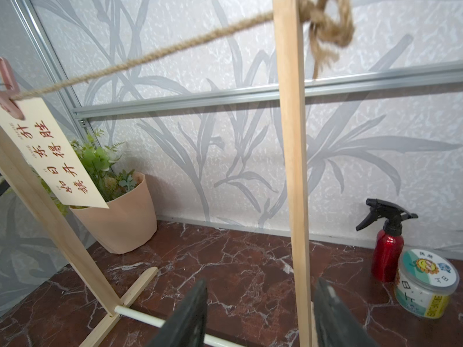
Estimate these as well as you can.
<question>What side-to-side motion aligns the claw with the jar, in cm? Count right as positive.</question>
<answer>29.0</answer>
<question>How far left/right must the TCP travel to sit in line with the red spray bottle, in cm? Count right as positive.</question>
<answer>26.0</answer>
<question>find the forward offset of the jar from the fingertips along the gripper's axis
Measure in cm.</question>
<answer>16.8</answer>
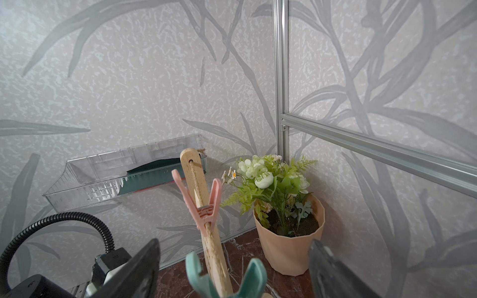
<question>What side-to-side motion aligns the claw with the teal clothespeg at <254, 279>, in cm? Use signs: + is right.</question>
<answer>1.2</answer>
